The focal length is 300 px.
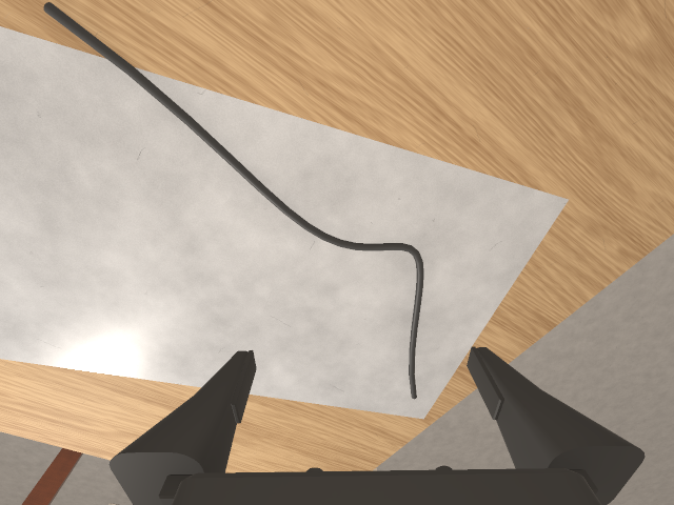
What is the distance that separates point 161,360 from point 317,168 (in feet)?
0.794

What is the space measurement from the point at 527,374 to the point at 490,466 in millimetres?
973

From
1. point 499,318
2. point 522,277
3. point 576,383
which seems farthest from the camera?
point 576,383

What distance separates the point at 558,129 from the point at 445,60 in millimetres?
96

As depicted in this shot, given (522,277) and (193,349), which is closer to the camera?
(522,277)

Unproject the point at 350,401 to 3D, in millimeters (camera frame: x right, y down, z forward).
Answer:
(15, 167, 340)

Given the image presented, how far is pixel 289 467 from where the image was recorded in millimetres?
398

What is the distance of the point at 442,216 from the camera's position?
0.784ft

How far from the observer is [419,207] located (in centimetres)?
23.5

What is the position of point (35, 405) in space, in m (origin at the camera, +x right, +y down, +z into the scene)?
(-0.317, 0.161, 0.320)

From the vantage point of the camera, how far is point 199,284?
25.8cm

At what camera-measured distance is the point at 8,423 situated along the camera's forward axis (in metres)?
0.331

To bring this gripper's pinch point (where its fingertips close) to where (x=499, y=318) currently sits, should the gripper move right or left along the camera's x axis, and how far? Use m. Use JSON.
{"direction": "right", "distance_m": 0.145}

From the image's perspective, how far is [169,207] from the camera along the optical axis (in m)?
0.226

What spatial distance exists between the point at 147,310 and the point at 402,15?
295 mm

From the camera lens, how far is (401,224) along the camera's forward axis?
0.790 feet

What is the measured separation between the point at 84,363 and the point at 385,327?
0.962 ft

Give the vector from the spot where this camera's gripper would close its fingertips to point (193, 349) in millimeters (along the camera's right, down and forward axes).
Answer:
(-150, 46, 155)

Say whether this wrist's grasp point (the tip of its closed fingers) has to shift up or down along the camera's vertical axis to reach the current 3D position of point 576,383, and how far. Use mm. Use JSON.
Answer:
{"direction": "down", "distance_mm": 733}

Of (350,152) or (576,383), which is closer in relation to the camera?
(350,152)

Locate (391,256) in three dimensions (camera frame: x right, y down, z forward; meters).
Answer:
(0.045, 0.003, 0.254)

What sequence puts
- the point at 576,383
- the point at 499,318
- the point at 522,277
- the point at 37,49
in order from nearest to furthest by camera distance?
the point at 37,49 < the point at 522,277 < the point at 499,318 < the point at 576,383

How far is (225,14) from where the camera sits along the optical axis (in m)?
0.174

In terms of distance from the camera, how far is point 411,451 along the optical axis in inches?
81.56

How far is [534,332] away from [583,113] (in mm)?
202

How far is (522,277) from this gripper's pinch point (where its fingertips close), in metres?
0.206
